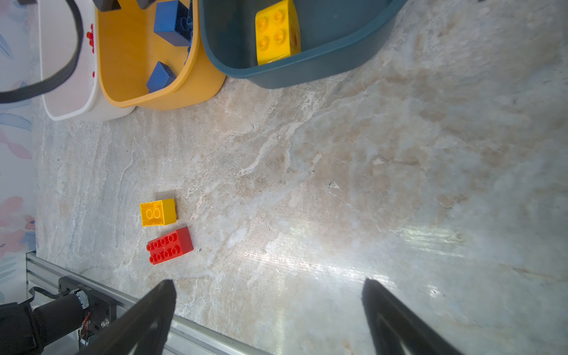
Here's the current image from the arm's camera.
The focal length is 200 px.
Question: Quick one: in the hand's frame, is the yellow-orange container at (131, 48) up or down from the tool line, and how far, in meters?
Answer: up: 0.113 m

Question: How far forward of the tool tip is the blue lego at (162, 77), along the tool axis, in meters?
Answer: 0.232 m

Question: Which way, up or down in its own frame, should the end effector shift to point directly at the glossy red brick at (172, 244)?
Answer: down

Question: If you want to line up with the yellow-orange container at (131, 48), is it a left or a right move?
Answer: left

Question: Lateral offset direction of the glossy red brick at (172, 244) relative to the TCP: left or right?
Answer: left

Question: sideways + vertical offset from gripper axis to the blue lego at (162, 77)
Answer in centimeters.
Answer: left: 13.7 cm and up: 8.0 cm

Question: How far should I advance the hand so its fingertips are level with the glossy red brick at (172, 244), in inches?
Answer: 5.5 in

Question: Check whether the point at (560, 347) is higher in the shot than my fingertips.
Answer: no

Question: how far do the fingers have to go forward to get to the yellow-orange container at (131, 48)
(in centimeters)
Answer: 26.0 cm

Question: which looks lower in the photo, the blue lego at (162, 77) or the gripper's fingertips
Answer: the gripper's fingertips

